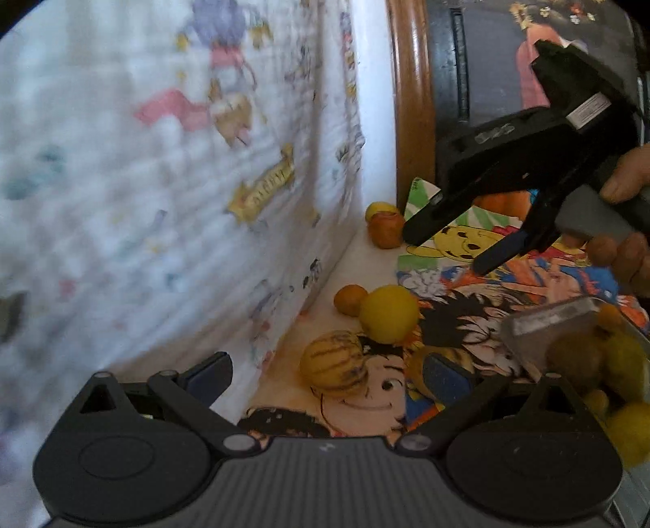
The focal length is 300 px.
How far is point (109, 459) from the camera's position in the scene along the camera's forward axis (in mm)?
42

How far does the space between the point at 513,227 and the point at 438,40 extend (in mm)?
511

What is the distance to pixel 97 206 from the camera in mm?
69

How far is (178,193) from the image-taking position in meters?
0.10

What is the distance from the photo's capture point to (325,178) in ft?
0.95

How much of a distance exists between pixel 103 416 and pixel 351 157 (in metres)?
0.38

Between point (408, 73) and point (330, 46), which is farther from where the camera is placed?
point (408, 73)

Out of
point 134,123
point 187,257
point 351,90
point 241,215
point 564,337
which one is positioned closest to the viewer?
point 134,123

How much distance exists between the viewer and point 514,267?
359mm

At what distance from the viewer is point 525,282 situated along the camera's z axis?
1.114 ft

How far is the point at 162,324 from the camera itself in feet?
0.33

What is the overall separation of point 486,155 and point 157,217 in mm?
148

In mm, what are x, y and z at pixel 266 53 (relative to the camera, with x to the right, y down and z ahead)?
(-34, -130, 132)

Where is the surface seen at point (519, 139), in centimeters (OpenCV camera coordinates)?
(9.3, -6.8, 11.1)

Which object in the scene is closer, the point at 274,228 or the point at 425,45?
the point at 274,228

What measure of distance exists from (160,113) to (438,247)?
47.4 cm

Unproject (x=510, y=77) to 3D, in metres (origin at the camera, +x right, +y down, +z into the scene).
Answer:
(0.467, -0.520, 0.529)

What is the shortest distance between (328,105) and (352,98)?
8.9 cm

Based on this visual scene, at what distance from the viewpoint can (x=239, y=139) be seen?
0.13 m

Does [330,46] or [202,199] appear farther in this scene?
[330,46]

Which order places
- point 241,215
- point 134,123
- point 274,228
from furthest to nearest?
point 274,228 > point 241,215 > point 134,123

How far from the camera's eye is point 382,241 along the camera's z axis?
18.98 inches

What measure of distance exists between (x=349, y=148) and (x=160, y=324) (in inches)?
11.96
